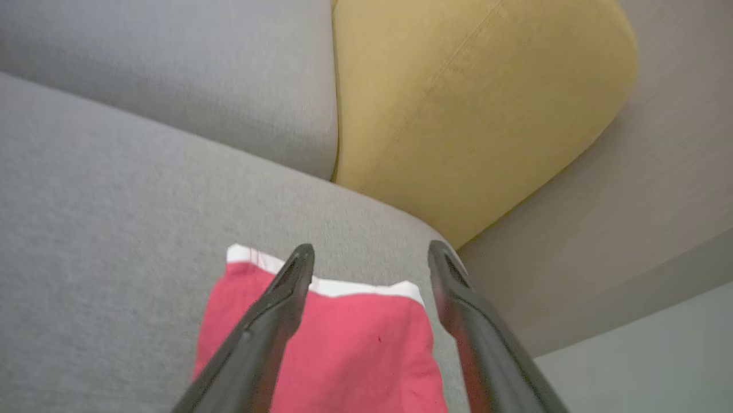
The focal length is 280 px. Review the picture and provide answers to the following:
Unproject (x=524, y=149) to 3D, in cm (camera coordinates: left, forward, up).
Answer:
(-23.2, 41.3, 11.9)

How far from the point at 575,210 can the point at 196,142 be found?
0.545 metres

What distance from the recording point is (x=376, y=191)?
463 millimetres

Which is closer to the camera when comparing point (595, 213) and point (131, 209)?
point (131, 209)

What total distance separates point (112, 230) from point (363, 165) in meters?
0.340

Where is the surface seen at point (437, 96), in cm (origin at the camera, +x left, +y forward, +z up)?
(-8.9, 35.8, 16.9)

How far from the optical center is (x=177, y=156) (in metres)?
0.248

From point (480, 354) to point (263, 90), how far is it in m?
0.475

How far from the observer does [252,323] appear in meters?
0.075

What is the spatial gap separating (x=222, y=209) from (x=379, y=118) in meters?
0.280

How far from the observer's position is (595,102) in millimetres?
376

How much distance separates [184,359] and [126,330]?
3.4 centimetres

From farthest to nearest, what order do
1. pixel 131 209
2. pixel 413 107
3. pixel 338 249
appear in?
pixel 413 107 → pixel 338 249 → pixel 131 209

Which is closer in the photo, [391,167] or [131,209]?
[131,209]

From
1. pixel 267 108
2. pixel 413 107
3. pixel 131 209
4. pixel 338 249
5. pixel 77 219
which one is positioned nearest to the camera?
pixel 77 219

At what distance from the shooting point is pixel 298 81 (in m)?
0.505

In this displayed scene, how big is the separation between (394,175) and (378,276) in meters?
0.208

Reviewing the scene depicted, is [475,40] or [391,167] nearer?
[475,40]

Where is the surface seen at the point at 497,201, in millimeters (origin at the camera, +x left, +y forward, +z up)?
(-229, 495, 50)

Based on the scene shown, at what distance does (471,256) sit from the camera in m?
0.608

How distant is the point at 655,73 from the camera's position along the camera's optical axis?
0.395m

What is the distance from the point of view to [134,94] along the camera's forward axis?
34.2 centimetres

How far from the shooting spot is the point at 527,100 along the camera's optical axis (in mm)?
357
